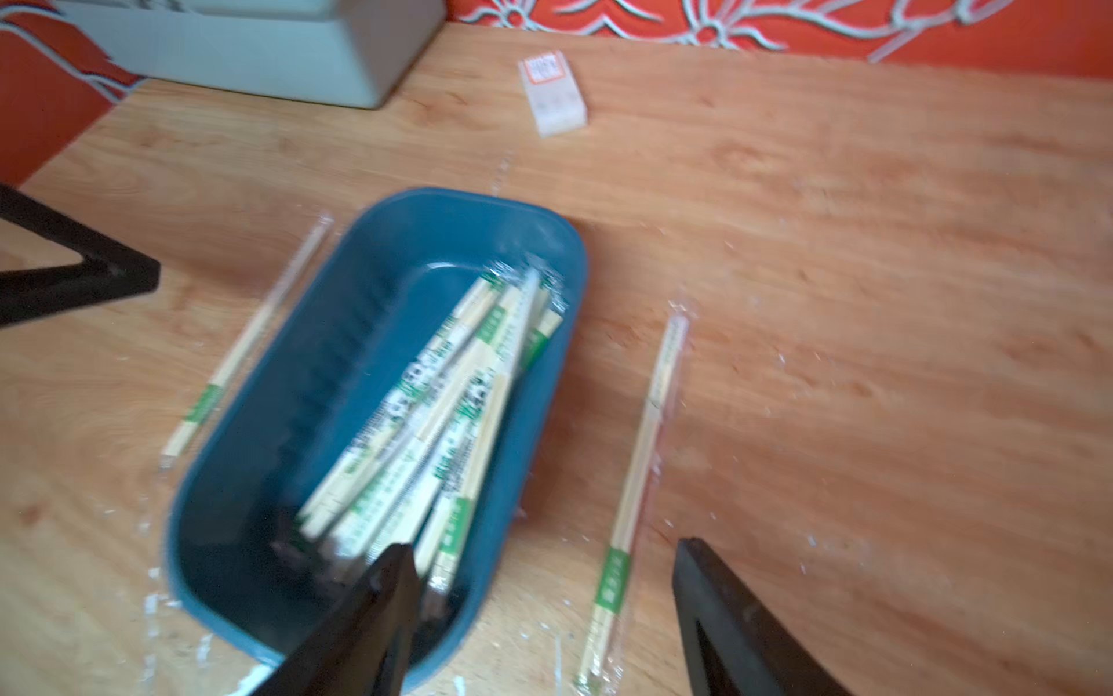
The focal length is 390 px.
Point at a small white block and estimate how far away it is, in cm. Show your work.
Pixel: (554, 97)
Edges: (529, 101), (577, 85)
Span in the image = sqrt((577 - 529)**2 + (101 - 85)**2) = 51 px
Actual span ~ 4.9 cm
Distance from the camera = focal length * actual span / span in the image = 390 * 4.9 / 51 = 37.5 cm
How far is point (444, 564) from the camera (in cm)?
21.5
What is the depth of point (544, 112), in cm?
37.5
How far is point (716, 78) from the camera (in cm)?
39.4
